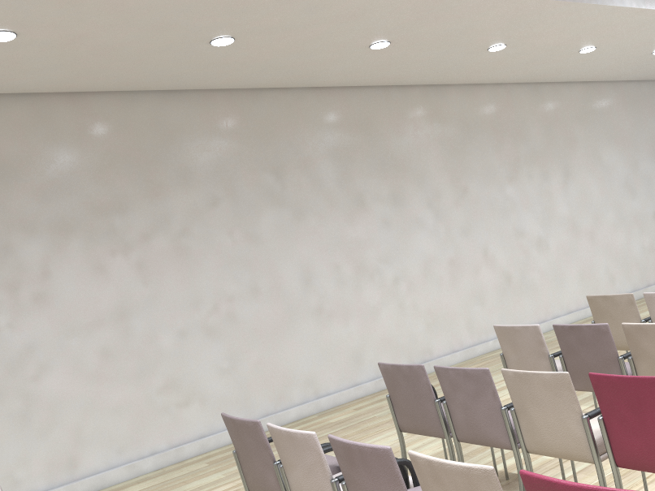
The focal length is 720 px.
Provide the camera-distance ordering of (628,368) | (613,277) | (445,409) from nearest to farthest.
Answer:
(445,409) < (628,368) < (613,277)

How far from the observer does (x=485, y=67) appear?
8698 mm

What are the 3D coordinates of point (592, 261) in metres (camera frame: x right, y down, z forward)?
(3.97, 0.24, 10.85)

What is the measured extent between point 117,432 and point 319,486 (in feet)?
11.4

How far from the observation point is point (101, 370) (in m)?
6.42

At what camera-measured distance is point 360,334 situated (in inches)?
321

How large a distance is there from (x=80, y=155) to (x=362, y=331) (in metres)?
3.60

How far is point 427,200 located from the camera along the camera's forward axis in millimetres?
8982

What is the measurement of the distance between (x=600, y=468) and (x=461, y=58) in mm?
5299

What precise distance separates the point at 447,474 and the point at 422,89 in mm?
7037

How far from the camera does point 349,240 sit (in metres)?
8.19

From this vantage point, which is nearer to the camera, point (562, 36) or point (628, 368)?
point (628, 368)

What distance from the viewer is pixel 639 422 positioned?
11.4 feet

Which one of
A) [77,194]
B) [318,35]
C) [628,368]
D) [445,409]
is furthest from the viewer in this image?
[77,194]

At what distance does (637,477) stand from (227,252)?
4.26 meters

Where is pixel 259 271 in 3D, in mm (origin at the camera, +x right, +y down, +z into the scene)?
(-703, 269, 7466)

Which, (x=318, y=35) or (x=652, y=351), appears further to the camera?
(x=318, y=35)

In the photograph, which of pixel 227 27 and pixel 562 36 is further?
pixel 562 36

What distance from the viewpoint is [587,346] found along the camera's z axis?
16.6 ft

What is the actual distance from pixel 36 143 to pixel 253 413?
3.31 meters

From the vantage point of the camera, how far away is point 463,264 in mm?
9232

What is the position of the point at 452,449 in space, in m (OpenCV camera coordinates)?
(0.80, 1.31, 4.66)

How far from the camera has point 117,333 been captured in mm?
6537
